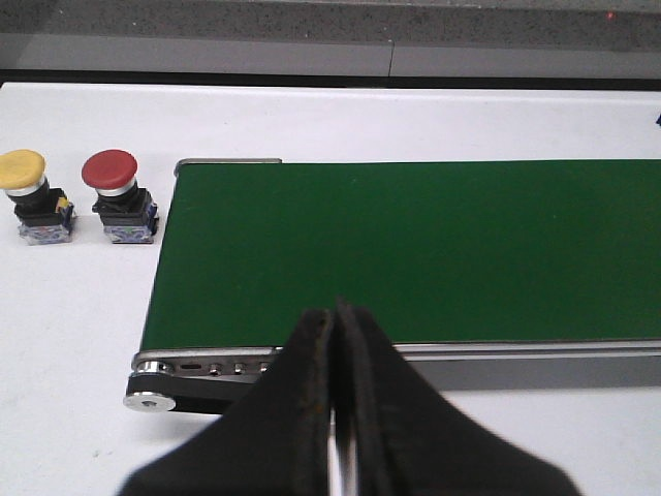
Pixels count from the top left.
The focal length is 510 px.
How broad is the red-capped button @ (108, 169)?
3.8cm

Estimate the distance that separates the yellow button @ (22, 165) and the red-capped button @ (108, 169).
6.2cm

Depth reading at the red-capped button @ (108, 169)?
36.6cm

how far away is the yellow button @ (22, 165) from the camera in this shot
36.7cm

